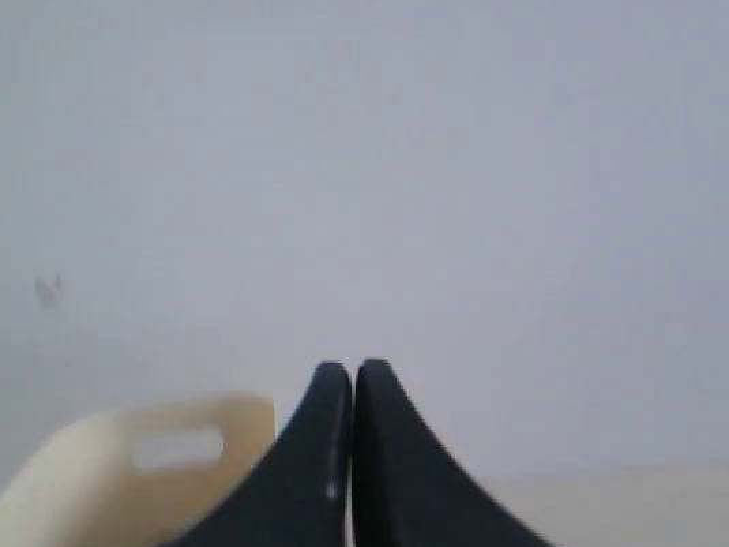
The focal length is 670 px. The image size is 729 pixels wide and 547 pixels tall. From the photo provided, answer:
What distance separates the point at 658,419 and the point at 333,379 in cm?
69.0

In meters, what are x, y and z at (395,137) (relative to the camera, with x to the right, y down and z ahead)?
(0.030, -0.130, 0.633)

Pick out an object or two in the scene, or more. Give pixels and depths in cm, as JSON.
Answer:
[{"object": "cream bin", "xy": [128, 475], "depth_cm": 58.3}]

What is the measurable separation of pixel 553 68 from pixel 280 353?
0.384 metres

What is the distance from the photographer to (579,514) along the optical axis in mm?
653

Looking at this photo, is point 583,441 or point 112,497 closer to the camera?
point 112,497

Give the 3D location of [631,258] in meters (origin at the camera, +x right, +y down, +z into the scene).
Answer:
(0.265, -0.015, 0.674)

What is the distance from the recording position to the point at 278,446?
0.288ft

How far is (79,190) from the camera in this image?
63.5cm

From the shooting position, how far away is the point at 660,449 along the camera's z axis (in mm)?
717

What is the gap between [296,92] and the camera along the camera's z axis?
2.023 ft

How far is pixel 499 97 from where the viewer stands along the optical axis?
2.056 feet

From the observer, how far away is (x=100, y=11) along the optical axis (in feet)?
1.940

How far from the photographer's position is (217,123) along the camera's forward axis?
0.622 meters

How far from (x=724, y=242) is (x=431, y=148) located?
1.004 feet

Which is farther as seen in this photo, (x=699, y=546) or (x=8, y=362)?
(x=8, y=362)

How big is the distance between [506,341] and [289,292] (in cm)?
22.5
